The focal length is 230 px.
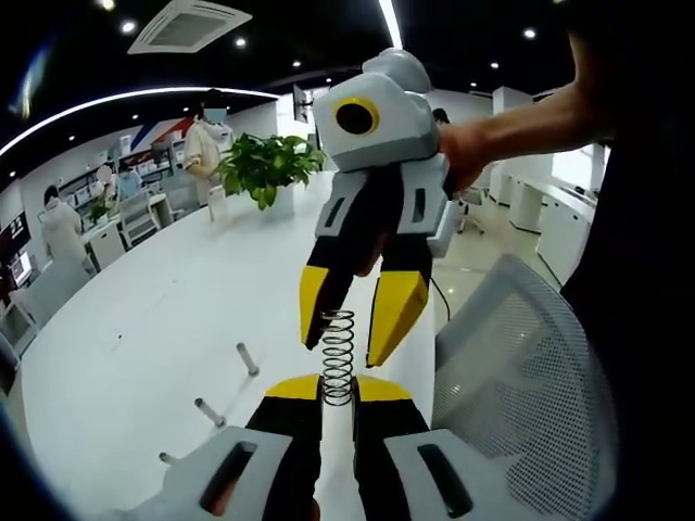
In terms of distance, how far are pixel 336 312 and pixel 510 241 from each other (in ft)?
10.62

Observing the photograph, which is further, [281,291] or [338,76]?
[338,76]

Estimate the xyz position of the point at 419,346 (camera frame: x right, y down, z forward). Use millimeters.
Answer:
(114, 111, 309)

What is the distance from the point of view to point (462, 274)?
188.0 cm

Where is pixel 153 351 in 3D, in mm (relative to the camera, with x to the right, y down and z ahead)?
(-339, 145, 291)

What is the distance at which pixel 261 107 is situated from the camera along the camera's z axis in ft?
15.67

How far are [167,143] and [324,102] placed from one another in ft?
14.38

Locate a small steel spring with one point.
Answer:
(338,356)

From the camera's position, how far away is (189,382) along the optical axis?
252mm

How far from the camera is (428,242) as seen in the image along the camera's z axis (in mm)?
112

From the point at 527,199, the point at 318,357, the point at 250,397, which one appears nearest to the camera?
the point at 250,397

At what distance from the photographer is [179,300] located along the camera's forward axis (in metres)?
0.42

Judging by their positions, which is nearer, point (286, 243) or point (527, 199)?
point (286, 243)

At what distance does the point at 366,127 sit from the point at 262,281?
1.348 ft

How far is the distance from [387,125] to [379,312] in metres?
0.11

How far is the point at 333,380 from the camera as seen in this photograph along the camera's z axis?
118mm

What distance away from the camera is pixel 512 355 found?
206mm

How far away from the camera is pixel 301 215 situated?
2.718 ft
